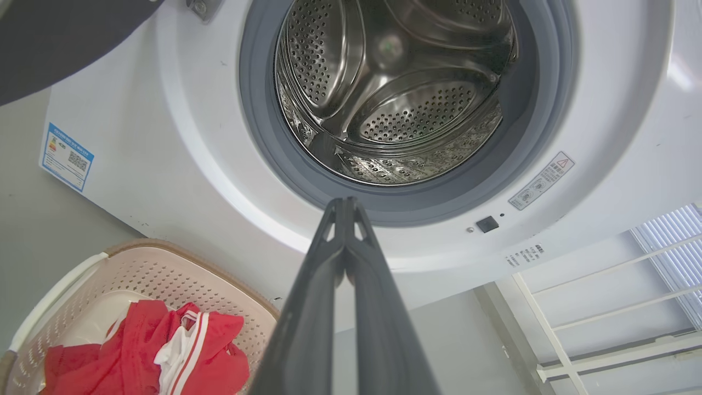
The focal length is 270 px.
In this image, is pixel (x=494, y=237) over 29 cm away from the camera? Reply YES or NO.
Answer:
YES
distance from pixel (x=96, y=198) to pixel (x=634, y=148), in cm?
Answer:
Close to 72.4 cm.
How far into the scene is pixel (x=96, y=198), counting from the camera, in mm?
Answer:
423 mm or so.
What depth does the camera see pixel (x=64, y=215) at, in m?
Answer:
Depth: 0.414 m.
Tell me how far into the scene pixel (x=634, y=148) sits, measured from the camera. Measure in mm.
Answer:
Somewhere near 260 mm.
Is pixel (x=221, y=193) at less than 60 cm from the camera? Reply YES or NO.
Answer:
YES
